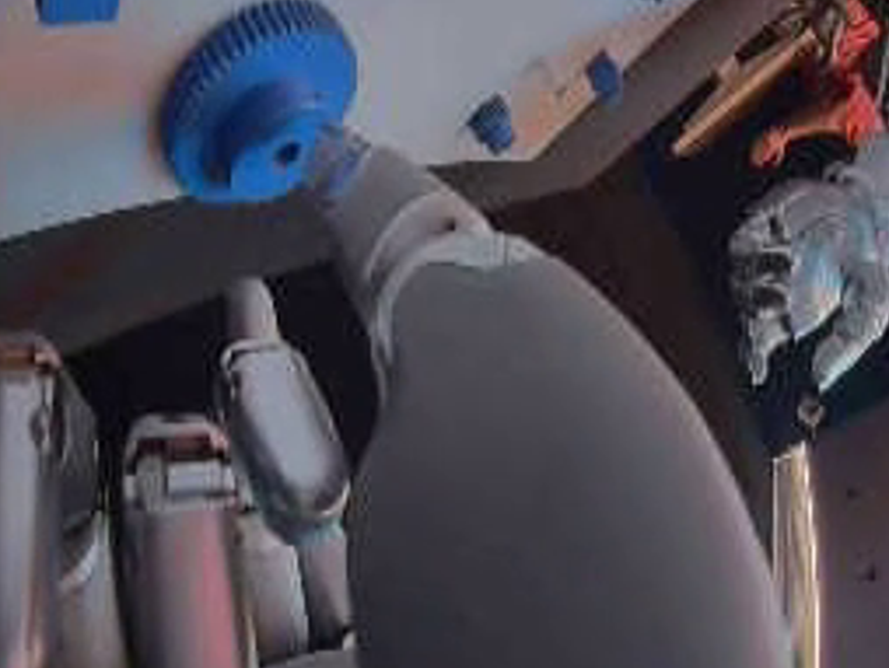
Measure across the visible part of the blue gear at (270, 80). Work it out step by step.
Physical size ≈ 5.6 cm
Endpoints: (190, 194), (323, 6)
Size in the image = √((323 - 190)² + (194 - 6)²) = 230 px
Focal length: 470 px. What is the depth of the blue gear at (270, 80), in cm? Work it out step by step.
Distance from the camera = focal length × physical size / size in the image = 470 × 5.6 / 230 = 11.4 cm
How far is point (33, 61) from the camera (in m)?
0.076
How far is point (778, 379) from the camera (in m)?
2.196
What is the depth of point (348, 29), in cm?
13.1
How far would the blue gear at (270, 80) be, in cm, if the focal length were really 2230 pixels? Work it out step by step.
Distance from the camera = focal length × physical size / size in the image = 2230 × 5.6 / 230 = 54.3 cm
